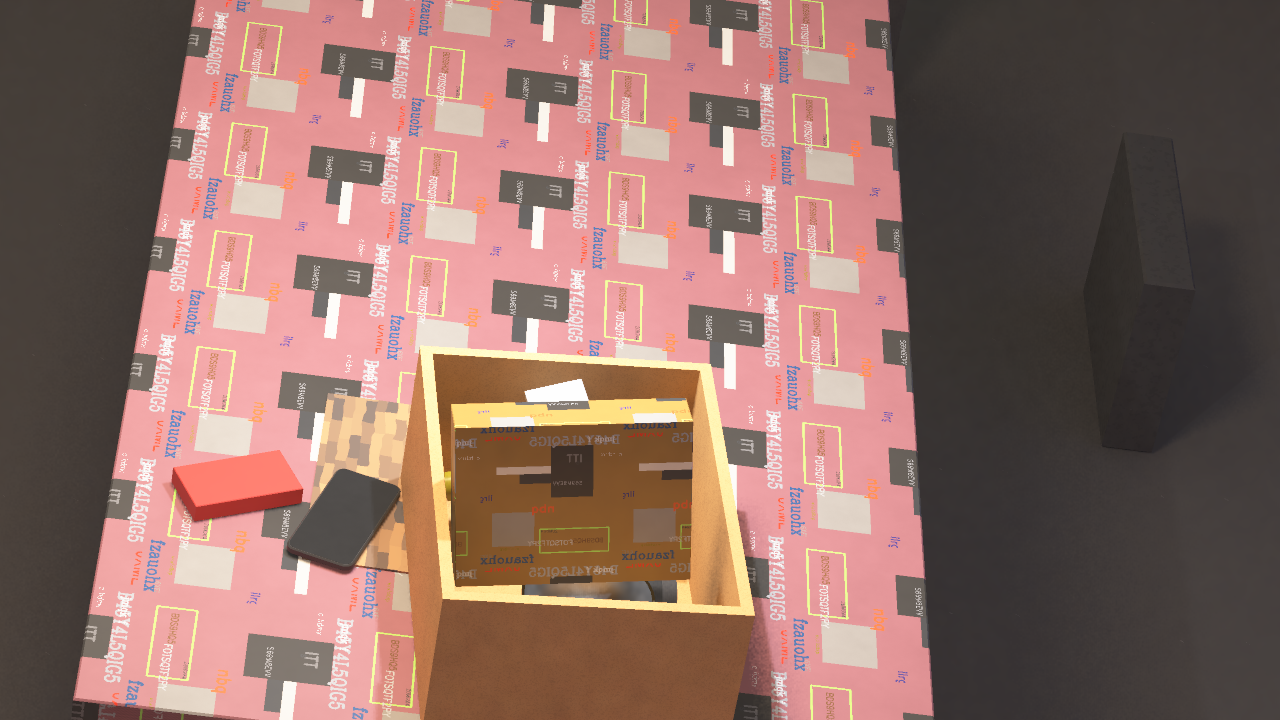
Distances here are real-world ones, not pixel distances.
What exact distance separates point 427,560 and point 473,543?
0.175ft

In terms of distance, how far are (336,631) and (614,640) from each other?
0.317 metres

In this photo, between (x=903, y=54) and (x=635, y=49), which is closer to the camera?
(x=635, y=49)

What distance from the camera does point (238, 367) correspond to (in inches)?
187.02

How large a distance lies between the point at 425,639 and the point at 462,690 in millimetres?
74

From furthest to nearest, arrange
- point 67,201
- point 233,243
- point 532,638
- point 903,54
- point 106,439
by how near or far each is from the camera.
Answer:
1. point 903,54
2. point 67,201
3. point 106,439
4. point 233,243
5. point 532,638

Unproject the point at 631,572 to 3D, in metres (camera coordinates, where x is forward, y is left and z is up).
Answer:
(4.365, 0.008, -0.207)

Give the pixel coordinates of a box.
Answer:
[571, 491]

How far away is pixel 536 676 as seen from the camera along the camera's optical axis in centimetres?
428.8

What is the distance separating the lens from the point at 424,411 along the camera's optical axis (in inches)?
175.65

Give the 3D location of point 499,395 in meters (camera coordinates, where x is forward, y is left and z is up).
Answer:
(4.569, 0.143, -0.036)

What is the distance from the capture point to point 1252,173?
23.306 ft

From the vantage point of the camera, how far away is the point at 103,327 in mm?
6328

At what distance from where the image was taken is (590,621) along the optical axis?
13.953 feet

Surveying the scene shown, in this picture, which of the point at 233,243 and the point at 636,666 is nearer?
the point at 636,666

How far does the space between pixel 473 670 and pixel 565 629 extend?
9.9cm

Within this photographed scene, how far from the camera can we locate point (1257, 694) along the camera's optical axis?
238.11 inches

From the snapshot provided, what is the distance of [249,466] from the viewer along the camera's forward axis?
4.584m
